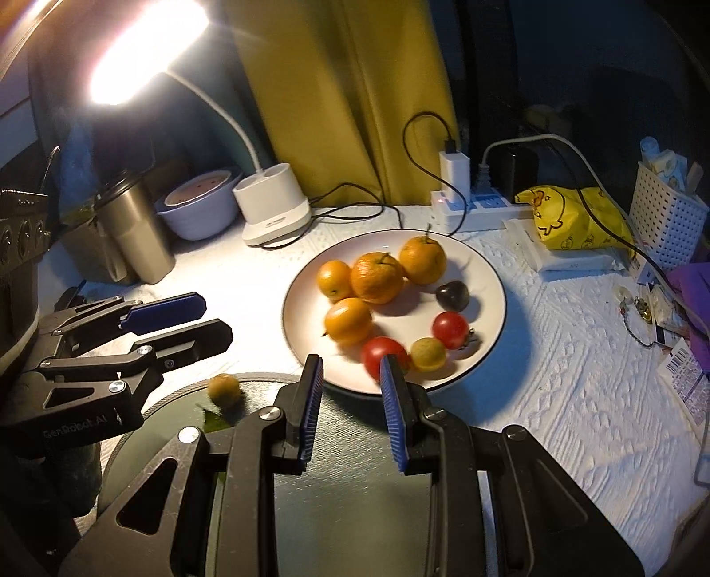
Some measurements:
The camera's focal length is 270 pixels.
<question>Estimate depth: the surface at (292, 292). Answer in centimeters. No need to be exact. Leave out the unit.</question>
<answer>23</answer>
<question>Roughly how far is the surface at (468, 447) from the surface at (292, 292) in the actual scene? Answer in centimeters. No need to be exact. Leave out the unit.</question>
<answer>20</answer>
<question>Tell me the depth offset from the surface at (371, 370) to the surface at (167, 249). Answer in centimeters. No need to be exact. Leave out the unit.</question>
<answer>17</answer>
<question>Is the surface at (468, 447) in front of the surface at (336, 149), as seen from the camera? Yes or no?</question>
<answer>yes</answer>
